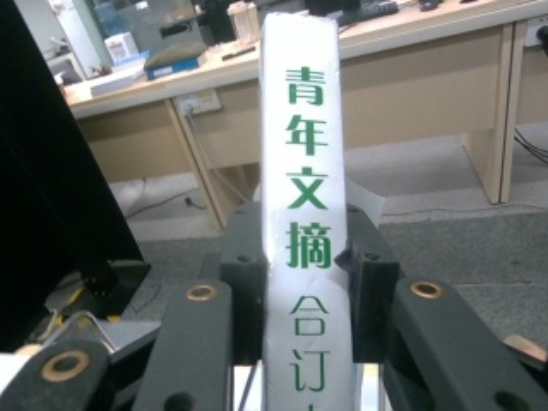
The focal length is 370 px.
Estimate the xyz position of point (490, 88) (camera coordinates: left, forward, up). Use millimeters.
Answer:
(-720, 1260, 391)

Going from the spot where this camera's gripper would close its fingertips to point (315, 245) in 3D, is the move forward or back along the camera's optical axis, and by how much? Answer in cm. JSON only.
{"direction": "back", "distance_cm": 2.6}

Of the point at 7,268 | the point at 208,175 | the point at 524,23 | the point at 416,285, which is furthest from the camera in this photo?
the point at 208,175

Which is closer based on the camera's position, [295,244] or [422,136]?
[295,244]

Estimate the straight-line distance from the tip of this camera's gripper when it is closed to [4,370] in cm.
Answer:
53.8

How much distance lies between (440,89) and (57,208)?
4.726ft

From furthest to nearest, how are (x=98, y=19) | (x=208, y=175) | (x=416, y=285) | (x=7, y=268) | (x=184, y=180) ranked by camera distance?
1. (x=98, y=19)
2. (x=184, y=180)
3. (x=208, y=175)
4. (x=7, y=268)
5. (x=416, y=285)

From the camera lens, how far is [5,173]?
132.4 centimetres

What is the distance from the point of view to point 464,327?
2.49 inches

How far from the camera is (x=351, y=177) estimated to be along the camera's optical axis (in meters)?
1.962

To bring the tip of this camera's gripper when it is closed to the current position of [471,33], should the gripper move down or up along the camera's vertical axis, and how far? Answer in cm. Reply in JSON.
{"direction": "up", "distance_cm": 54.2}

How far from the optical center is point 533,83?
122.2cm

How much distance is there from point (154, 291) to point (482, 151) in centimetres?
148.7

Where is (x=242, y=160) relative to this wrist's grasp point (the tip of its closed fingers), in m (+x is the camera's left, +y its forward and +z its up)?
(0.142, 1.492, 0.202)

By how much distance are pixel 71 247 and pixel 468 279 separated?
1.462 meters

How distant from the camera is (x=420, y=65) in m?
1.251

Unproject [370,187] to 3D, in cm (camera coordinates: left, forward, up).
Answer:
(-47.1, 184.1, 8.8)

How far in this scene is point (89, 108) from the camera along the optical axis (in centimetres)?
157.1

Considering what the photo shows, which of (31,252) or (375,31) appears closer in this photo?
(375,31)

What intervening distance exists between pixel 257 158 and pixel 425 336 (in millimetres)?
1540

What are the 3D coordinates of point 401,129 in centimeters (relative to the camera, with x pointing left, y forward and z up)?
(-46.9, 139.0, 28.1)

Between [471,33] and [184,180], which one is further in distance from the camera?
[184,180]

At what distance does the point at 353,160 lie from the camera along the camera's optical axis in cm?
211.2

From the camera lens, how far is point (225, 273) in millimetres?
79

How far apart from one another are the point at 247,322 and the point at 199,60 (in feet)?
5.197

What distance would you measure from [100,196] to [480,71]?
1.399m

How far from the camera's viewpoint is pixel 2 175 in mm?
1314
